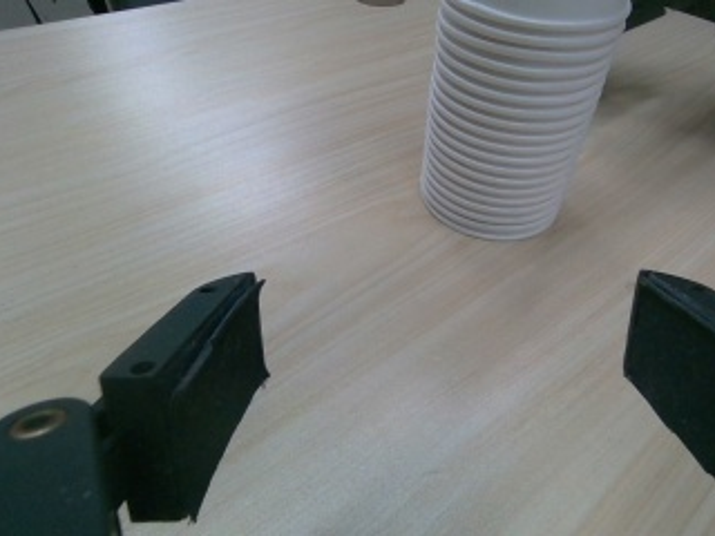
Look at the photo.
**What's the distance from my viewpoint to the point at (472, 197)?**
22 cm or so.

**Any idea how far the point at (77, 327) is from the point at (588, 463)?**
roughly 19 cm

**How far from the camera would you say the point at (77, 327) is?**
About 20 cm from the camera.

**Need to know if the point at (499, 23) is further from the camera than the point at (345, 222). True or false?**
False.

